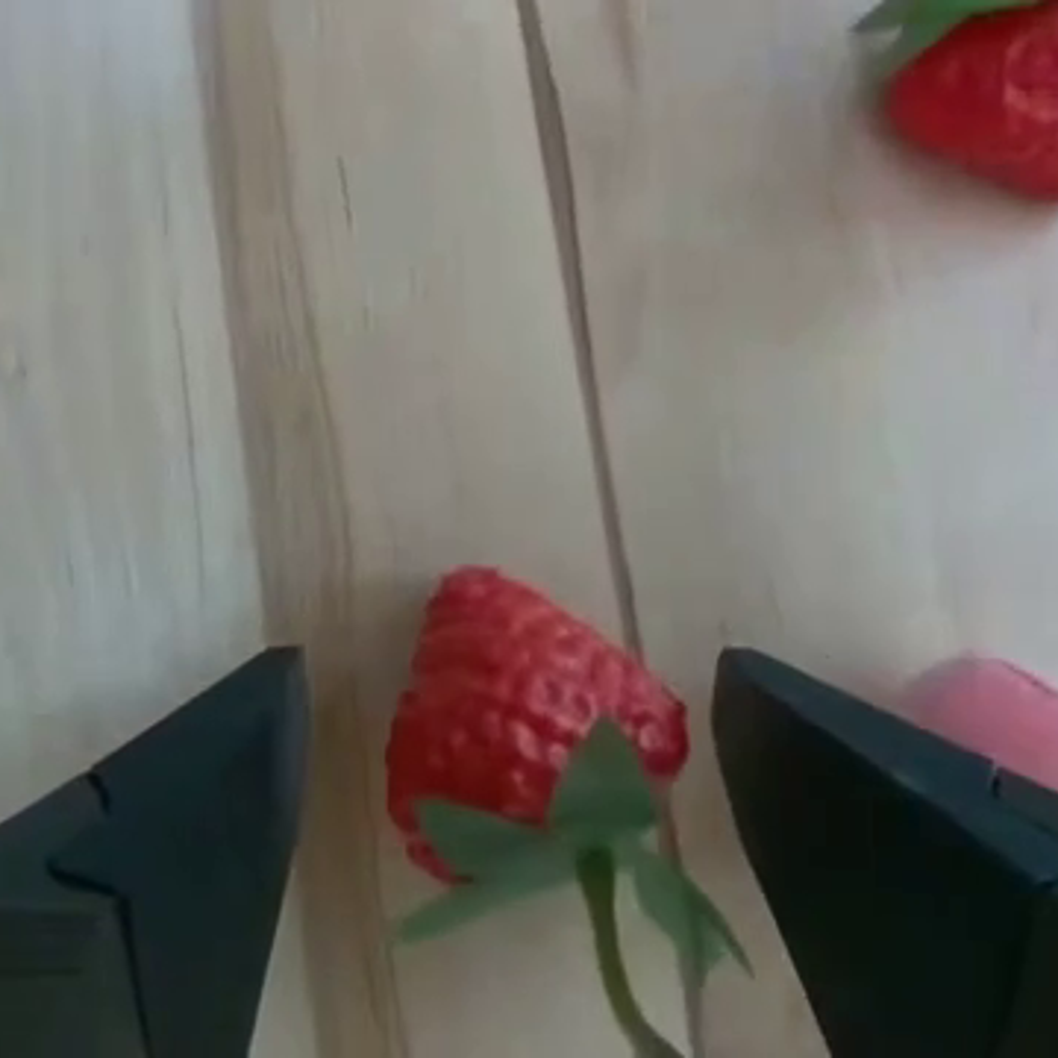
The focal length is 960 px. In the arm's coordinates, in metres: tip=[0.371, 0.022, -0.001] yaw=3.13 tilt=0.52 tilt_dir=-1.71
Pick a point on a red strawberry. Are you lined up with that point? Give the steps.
Red strawberry: pixel (518, 674)
Going straight down, the gripper lands at: (537, 694)
Offset right in the picture ≈ -0.004 m
Offset up in the picture ≈ 0.002 m
Picture right, in the arm's axes = (cos(yaw), sin(yaw)) = (cos(3.13), sin(3.13)) = (-1.000, 0.012)
Picture up, in the arm's axes = (-sin(yaw), cos(yaw)) = (-0.012, -1.000)
Move = offset right × picture right + offset up × picture up = -0.004 × (-1.000, 0.012) + 0.002 × (-0.012, -1.000) = (0.004, -0.002) m
Target = tip + move = (0.371, 0.022) + (0.004, -0.002) = (0.375, 0.020) m
Length of the move = √(0.004² + (-0.002)²) = 0.004 m
Lined up (within 0.02 m)? 0.004 < 0.02, so yes
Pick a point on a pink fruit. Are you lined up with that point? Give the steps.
Pink fruit: pixel (983, 703)
Going straight down, the gripper lands at: (537, 694)
Offset right in the picture ≈ 0.052 m
Offset up in the picture ≈ -0.001 m
Picture right, in the arm's axes = (cos(yaw), sin(yaw)) = (cos(3.13), sin(3.13)) = (-1.000, 0.012)
Picture up, in the arm's axes = (-sin(yaw), cos(yaw)) = (-0.012, -1.000)
Move = offset right × picture right + offset up × picture up = 0.052 × (-1.000, 0.012) + (-0.001) × (-0.012, -1.000) = (-0.052, 0.002) m
Target = tip + move = (0.371, 0.022) + (-0.052, 0.002) = (0.319, 0.024) m
Length of the move = √((-0.052)² + 0.002²) = 0.052 m
Lined up (within 0.02 m)? 0.052 ≥ 0.02, so no
